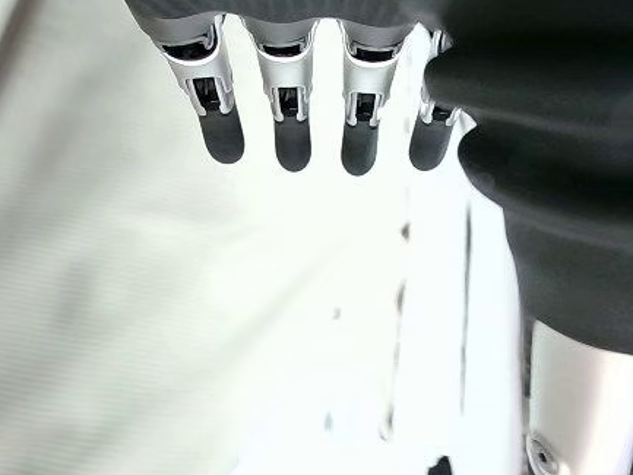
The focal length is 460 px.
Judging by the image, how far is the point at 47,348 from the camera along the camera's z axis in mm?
288

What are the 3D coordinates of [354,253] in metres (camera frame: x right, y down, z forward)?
(0.041, 0.017, 0.491)

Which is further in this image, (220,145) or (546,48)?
(220,145)

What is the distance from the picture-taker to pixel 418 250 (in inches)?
26.54

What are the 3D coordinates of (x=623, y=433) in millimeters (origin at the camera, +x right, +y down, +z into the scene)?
(49, 31, 71)

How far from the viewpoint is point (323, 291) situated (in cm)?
43.7

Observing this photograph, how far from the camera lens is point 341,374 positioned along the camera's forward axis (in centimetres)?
45.6

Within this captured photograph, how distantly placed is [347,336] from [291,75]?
357 millimetres

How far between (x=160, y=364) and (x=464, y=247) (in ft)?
2.38

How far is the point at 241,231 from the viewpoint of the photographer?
36.3 centimetres

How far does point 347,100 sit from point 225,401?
0.26 meters

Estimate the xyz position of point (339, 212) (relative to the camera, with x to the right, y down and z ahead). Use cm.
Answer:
(2.4, -2.6, 47.1)

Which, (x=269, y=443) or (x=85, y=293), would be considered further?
(x=269, y=443)

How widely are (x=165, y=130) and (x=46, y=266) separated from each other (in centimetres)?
12.6

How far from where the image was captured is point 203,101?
149 mm

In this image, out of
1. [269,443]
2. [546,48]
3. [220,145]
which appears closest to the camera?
[546,48]

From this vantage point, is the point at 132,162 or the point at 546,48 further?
the point at 132,162

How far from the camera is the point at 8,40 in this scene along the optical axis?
376 mm

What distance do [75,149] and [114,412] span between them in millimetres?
186

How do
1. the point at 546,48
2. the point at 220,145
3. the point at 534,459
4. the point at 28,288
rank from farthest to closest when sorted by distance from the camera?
the point at 28,288
the point at 220,145
the point at 534,459
the point at 546,48

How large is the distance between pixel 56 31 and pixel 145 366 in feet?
0.90

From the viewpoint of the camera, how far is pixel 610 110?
48mm

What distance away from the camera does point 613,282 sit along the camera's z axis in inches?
2.31
